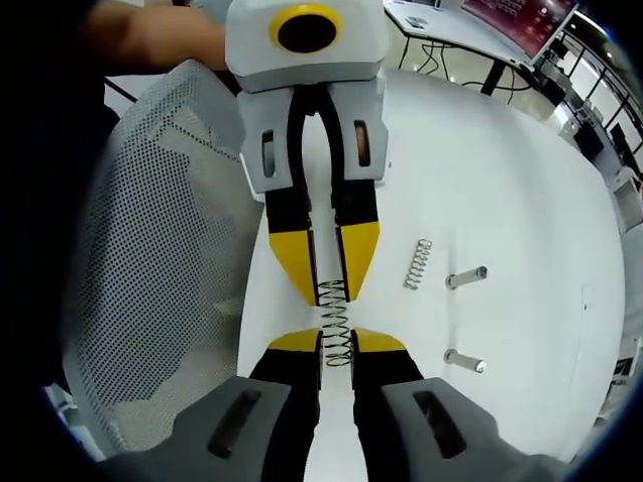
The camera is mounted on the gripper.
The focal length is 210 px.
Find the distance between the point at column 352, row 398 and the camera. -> 16 cm.
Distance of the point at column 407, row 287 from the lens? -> 19 cm.
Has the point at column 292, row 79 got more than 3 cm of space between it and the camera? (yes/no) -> Yes.
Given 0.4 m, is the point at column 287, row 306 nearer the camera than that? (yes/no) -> Yes.
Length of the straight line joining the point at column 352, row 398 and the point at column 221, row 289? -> 20 cm.
